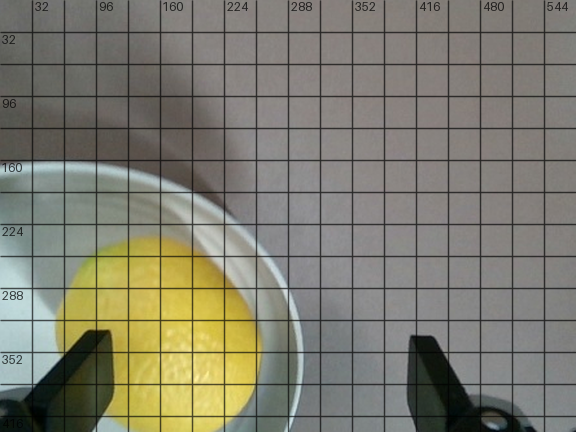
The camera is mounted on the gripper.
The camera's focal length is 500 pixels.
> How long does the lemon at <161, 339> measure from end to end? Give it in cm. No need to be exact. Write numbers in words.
seven centimetres
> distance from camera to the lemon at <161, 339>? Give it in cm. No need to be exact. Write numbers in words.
fifteen centimetres
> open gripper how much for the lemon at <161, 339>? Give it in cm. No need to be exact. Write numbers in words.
five centimetres
